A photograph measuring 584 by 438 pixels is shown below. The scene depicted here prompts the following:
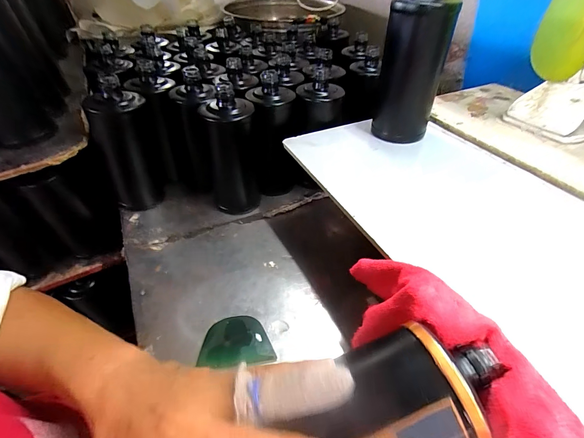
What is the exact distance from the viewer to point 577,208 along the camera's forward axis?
337 millimetres

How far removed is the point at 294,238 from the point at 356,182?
134mm

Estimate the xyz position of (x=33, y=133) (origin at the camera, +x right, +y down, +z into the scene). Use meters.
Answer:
(-0.381, -0.126, 0.466)

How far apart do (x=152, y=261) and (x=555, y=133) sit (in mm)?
587

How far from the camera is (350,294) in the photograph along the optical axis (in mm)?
501

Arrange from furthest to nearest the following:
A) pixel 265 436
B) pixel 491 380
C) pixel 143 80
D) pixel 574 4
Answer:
1. pixel 143 80
2. pixel 574 4
3. pixel 491 380
4. pixel 265 436

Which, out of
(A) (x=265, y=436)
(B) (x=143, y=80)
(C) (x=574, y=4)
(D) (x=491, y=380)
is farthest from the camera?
(B) (x=143, y=80)

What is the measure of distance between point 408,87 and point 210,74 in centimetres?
34.1

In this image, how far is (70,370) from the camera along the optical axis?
0.22m

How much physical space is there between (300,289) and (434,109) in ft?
1.20

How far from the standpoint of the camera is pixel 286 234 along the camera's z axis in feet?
1.68

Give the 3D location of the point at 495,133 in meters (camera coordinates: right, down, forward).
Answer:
(0.297, -0.125, 0.450)

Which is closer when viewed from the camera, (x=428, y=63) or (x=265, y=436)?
(x=265, y=436)

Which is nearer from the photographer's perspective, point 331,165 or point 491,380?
point 491,380

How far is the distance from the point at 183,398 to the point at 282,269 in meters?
0.26

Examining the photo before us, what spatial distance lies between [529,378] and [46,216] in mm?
641

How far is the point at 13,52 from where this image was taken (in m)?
0.44

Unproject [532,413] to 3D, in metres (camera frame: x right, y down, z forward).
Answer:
(0.134, 0.108, 0.169)

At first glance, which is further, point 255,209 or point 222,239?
point 255,209

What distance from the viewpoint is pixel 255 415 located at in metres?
0.17

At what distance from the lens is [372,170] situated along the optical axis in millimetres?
472

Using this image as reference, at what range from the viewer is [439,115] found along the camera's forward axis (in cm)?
49.0

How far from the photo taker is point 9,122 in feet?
1.44
